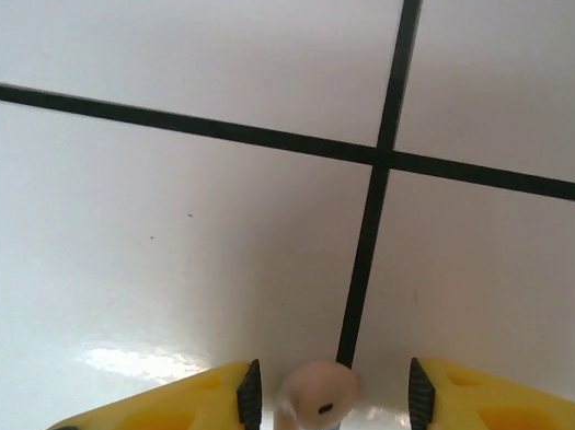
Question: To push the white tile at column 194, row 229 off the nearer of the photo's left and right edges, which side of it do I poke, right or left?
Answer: right

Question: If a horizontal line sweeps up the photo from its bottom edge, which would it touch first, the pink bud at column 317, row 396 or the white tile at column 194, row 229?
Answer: the pink bud

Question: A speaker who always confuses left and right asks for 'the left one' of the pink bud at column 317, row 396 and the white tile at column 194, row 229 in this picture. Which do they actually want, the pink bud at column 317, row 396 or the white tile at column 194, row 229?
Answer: the pink bud

